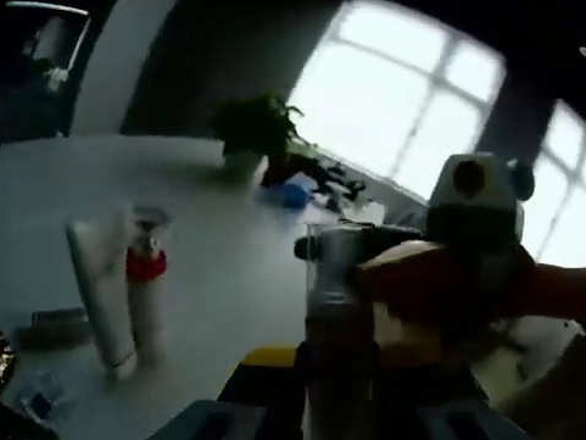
**Question:** Taking 300 cm as the threshold, is pixel (x=464, y=82) beyond it from the camera?
**Answer:** nope

**Question:** What's nearer the camera in this picture, pixel (x=133, y=335) or pixel (x=357, y=65)?
**Answer:** pixel (x=133, y=335)

**Question:** Is pixel (x=223, y=201) more remote from the camera than pixel (x=178, y=284)?
**Answer:** yep

**Question:** pixel (x=340, y=321) vs pixel (x=183, y=223), which is further away
**Answer:** pixel (x=183, y=223)

**Question:** Not the pixel distance, the real one: how far is pixel (x=223, y=201) from pixel (x=178, y=284)? [cm]
**Answer:** 39.2

